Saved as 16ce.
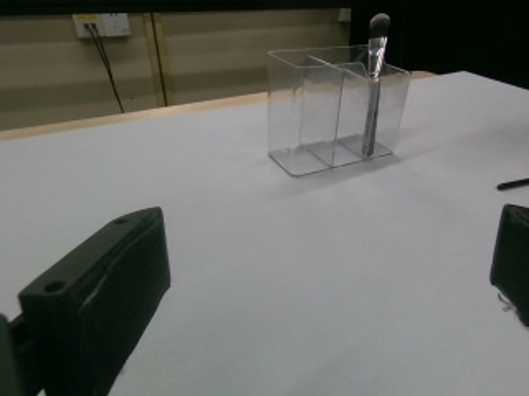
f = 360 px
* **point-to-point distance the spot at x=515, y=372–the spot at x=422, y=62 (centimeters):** 132.4
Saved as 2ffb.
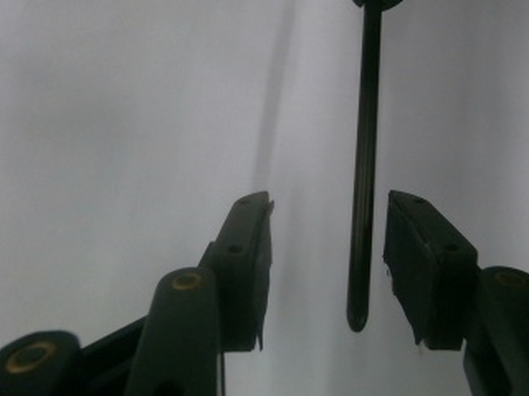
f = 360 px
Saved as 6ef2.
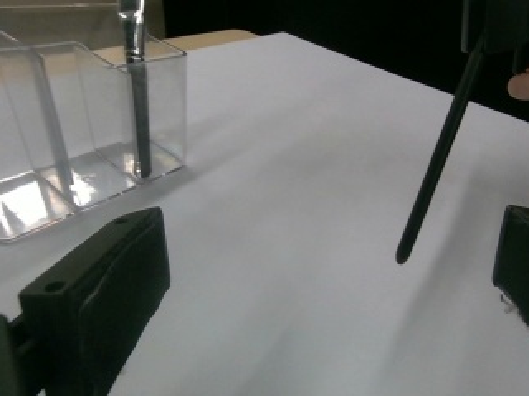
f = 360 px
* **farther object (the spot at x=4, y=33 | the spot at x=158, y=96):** spot at x=158, y=96
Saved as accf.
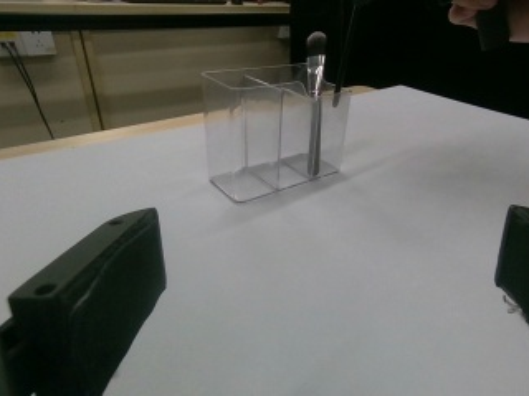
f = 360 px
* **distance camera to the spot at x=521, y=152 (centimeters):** 42.8
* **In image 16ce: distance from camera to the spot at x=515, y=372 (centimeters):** 17.1
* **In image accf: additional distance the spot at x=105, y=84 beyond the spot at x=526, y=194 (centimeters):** 109.0
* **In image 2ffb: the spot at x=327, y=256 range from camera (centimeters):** 15.0
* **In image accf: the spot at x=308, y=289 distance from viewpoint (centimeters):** 23.0
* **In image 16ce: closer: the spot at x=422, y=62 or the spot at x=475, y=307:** spot at x=475, y=307
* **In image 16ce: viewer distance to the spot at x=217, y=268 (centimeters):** 23.8
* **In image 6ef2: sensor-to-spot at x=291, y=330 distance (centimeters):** 18.2
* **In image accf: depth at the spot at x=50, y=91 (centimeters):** 132.7
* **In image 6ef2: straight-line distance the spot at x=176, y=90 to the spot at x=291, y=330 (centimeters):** 16.3
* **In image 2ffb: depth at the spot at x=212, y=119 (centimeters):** 16.1
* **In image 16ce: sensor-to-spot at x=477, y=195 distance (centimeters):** 30.8
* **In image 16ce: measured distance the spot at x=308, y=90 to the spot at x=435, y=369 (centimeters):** 21.5
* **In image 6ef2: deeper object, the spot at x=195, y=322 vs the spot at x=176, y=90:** spot at x=176, y=90
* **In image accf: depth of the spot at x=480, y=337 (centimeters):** 19.6
